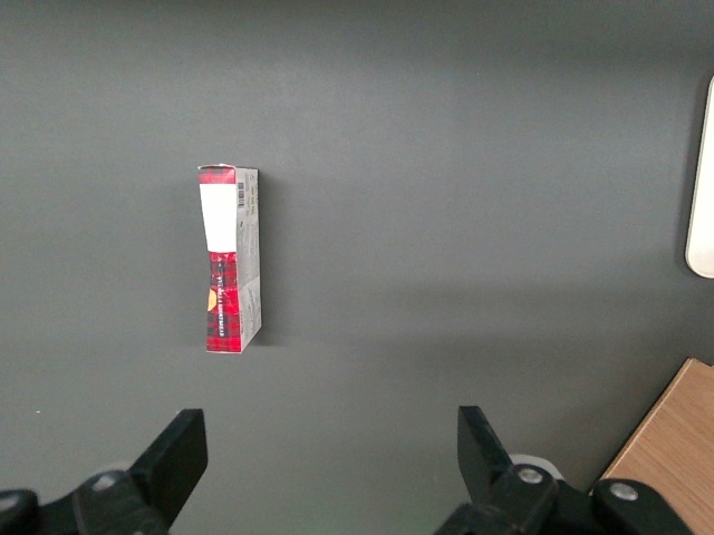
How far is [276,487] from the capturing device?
2.062 feet

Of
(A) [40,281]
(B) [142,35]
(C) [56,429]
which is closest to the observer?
(B) [142,35]

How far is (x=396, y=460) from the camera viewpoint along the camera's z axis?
2.040ft

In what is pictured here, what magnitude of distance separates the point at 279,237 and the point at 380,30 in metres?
0.28

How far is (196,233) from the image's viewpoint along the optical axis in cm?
55.2

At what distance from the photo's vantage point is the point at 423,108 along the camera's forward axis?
52.2 centimetres

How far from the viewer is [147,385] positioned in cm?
59.6

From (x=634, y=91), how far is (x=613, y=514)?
22.92 inches

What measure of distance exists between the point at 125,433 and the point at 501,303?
0.56m

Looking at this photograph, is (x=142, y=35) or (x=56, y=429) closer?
(x=142, y=35)

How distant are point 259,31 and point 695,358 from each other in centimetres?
70.4

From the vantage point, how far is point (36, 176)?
0.54 m

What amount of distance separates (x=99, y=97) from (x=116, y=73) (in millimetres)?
36

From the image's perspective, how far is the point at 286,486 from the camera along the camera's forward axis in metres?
0.63

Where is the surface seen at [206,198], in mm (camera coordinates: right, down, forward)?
(-159, -77, 448)

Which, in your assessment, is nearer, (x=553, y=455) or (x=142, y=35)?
(x=142, y=35)

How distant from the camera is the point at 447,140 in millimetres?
530

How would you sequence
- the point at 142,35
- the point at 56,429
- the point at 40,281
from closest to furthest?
1. the point at 142,35
2. the point at 40,281
3. the point at 56,429

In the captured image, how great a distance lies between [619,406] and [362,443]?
0.37 metres

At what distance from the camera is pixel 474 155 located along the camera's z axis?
1.749 ft

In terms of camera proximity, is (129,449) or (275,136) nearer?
(275,136)

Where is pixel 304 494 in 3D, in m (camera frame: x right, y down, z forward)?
(-0.082, 0.324, 0.631)

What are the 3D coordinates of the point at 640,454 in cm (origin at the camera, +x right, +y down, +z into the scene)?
(37.9, 24.5, 58.1)
